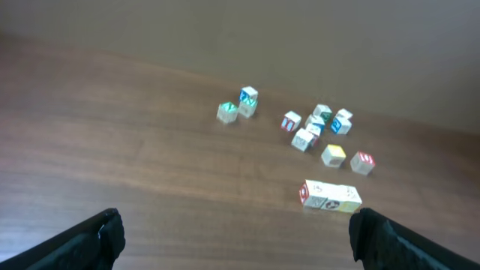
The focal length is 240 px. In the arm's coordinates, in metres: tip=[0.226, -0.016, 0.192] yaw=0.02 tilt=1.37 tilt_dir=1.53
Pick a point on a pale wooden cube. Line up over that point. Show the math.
Pale wooden cube: pixel (362, 162)
Spot straight below the gripper: below the image
Gap right in the image ≈ 0.290 m
Gap up in the image ≈ 0.279 m
Image right, in the arm's axes = (cos(yaw), sin(yaw)) = (cos(0.02), sin(0.02)) = (1.000, 0.020)
Image up, in the arm's axes = (-sin(yaw), cos(yaw)) = (-0.020, 1.000)
Move = gap right × image right + gap up × image up = 0.290 × (1.000, 0.020) + 0.279 × (-0.020, 1.000) = (0.284, 0.285) m
Target = tip + move = (0.226, -0.016) + (0.284, 0.285) = (0.510, 0.269) m
Length of the move = √(0.284² + 0.285²) = 0.402 m
Lined up to begin with (within 0.02 m)? 0.402 ≥ 0.02, so no
